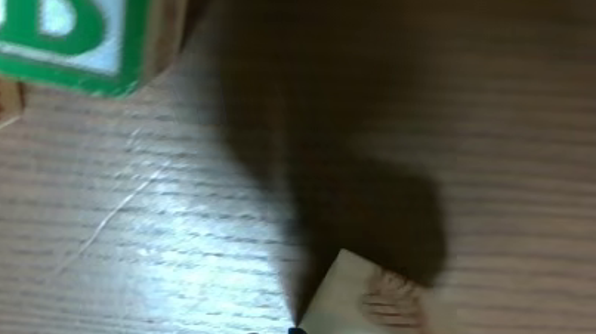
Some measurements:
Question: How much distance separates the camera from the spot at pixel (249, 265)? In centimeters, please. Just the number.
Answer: 12.0

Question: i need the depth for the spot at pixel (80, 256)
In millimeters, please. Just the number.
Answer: 118

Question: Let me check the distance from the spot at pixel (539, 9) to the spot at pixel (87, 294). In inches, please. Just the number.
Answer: 4.9

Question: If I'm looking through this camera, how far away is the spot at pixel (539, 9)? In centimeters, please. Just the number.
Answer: 10.3

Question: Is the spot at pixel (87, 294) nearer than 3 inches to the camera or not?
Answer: Nope

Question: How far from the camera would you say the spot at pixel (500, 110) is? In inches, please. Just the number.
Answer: 4.3

